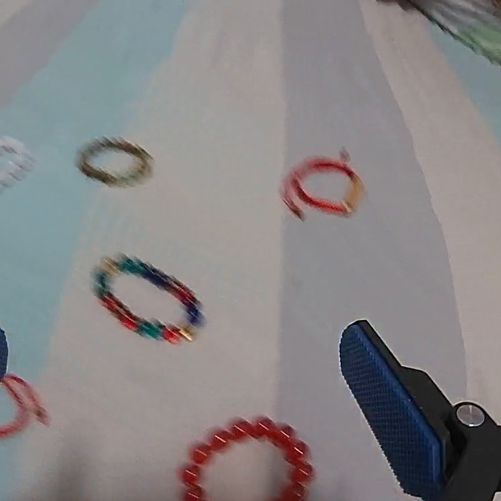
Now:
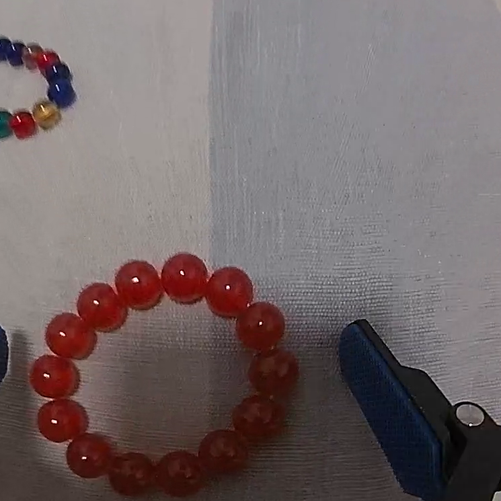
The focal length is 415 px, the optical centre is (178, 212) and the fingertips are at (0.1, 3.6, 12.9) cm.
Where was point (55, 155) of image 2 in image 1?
[194, 358]
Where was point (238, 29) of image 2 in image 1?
[298, 292]
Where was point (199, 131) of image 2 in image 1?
[275, 359]
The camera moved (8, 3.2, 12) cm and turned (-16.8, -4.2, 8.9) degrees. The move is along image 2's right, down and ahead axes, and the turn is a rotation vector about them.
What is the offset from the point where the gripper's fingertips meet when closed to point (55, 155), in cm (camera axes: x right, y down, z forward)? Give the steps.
In image 1: (194, 358)
Lens distortion: small
With the camera's turn undone = (194, 358) rotated by (16.8, 4.2, -8.9) degrees = (235, 225)
Shift in x = 235 - 55 = 180 px
Pixels from centre = 235 - 178 = 57 px
Depth = (focal length × move right - pixels from centre × move ahead) / shift = (415 × 8 - 57 × 12) / 180 = (3320 - 684) / 180 = 2636 / 180 = 14.6 cm
Right of the camera ≈ -4.5 cm
Down from the camera ≈ -2.1 cm
From the fingertips = (right, down, depth) - fingertips = (-4.5, -2.1, 14.6) - (0.1, 3.6, 12.9) = (-4.6, -5.7, 1.7) cm
Between the fingers? no
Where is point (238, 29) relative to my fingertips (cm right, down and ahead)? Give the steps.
In image 1: (298, 292)
Lens distortion: too large to triangulate
Depth by eye ≈ 15.1 cm
Right of the camera ≈ 2.4 cm
Down from the camera ≈ -7.2 cm
From the fingertips = (right, down, depth) - fingertips = (2.4, -7.2, 15.1) - (0.1, 3.6, 12.9) = (2.3, -10.8, 2.2) cm
Between the fingers? no
